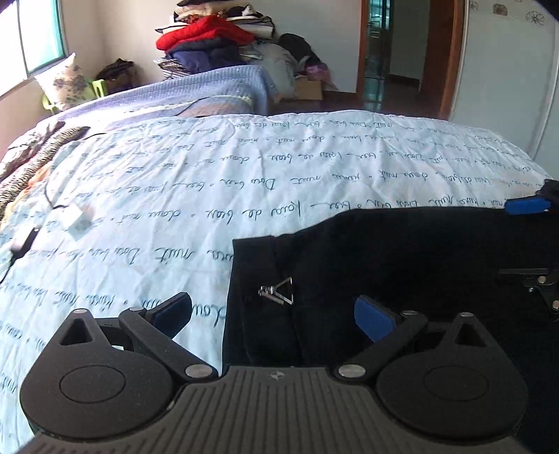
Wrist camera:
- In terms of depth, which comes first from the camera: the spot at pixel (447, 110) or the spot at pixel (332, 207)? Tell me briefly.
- The spot at pixel (332, 207) is closer to the camera.
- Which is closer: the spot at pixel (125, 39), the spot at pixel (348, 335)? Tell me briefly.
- Looks like the spot at pixel (348, 335).
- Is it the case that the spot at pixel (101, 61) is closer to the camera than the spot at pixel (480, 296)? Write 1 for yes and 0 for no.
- 0
